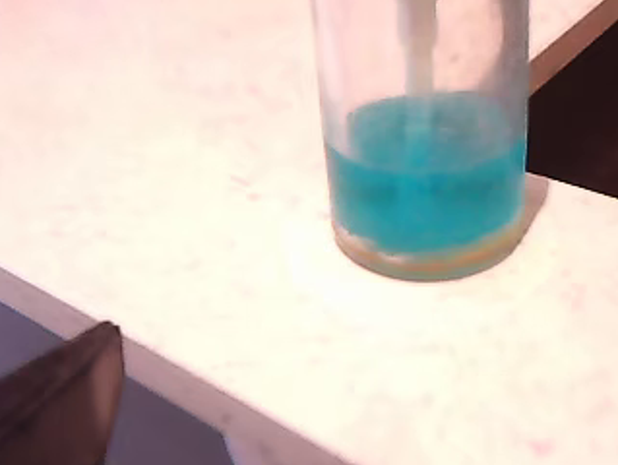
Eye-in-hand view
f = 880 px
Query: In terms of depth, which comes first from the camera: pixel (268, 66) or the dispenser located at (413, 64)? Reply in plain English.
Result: Between pixel (268, 66) and the dispenser located at (413, 64), the lens is nearest to the dispenser located at (413, 64).
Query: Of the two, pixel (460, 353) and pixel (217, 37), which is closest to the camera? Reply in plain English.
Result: Between pixel (460, 353) and pixel (217, 37), the one more in the foreground is pixel (460, 353).
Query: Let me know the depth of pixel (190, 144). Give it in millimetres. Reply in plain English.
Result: The range from the camera to pixel (190, 144) is 347mm.
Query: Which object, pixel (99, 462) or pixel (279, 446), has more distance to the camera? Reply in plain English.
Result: Of pixel (99, 462) and pixel (279, 446), the more distant from the viewpoint is pixel (279, 446).
